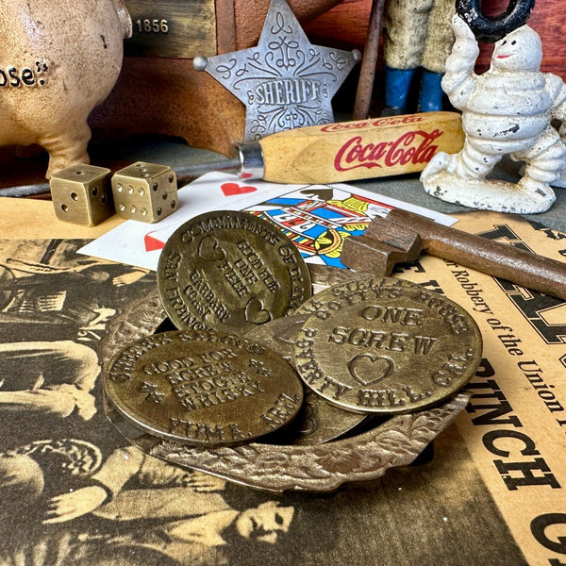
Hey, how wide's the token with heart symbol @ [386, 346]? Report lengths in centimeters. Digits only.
3.3
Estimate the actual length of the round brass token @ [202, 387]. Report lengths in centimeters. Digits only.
3.4
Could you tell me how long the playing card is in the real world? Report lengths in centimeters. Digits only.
10.0
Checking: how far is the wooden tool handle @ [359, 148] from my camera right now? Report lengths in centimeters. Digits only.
28.7
